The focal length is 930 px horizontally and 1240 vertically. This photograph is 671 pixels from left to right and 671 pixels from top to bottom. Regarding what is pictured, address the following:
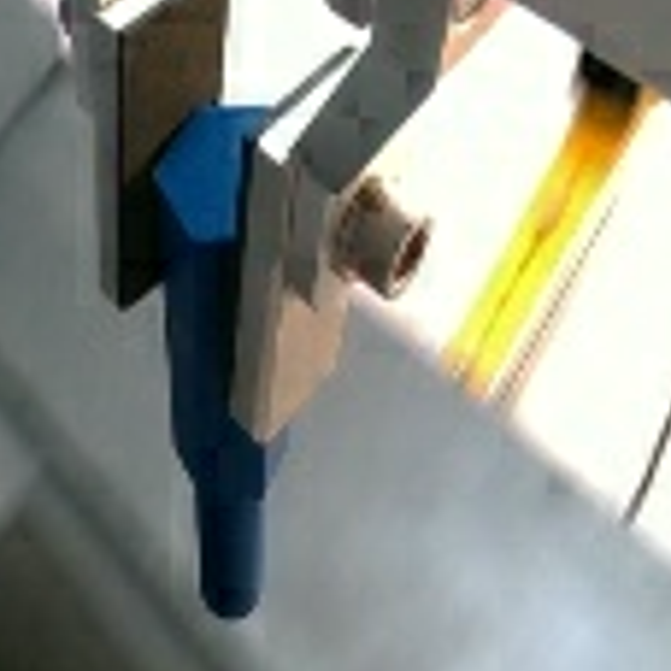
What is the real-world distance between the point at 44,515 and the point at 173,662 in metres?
0.075

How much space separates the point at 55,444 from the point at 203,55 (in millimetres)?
336

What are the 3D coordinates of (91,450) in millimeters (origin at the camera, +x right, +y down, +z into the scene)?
(-121, 42, 448)

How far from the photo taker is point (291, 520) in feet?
1.432

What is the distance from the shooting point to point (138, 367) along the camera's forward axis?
19.16 inches

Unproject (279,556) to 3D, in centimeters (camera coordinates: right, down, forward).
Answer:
(-2.6, 7.6, 42.3)

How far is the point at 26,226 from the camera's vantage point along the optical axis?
1.809 feet

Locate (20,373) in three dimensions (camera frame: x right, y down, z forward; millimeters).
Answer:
(-167, 14, 475)

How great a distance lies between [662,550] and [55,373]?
0.305m

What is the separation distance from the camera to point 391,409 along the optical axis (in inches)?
19.32

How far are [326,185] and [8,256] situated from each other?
46.2cm

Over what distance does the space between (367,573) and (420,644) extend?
0.035m

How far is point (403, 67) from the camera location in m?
0.108

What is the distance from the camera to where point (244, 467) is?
0.167 meters

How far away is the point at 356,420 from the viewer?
482mm

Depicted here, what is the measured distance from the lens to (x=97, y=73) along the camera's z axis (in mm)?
130

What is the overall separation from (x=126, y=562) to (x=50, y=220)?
0.211m

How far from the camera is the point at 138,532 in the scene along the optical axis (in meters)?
0.421
